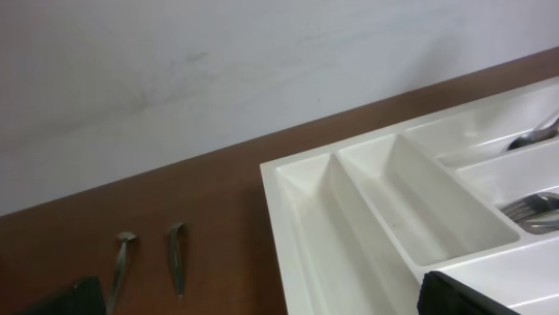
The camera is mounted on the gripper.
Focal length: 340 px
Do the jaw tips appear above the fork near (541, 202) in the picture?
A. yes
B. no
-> B. no
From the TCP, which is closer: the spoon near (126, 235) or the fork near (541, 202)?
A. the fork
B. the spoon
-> A. the fork
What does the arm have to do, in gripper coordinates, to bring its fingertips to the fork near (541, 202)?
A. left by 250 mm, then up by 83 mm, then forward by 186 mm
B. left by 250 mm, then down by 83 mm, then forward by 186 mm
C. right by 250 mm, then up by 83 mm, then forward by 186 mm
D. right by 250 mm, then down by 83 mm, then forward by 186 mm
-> D. right by 250 mm, then down by 83 mm, then forward by 186 mm
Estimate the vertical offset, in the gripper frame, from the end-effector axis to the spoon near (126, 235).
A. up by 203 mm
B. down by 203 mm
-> B. down by 203 mm
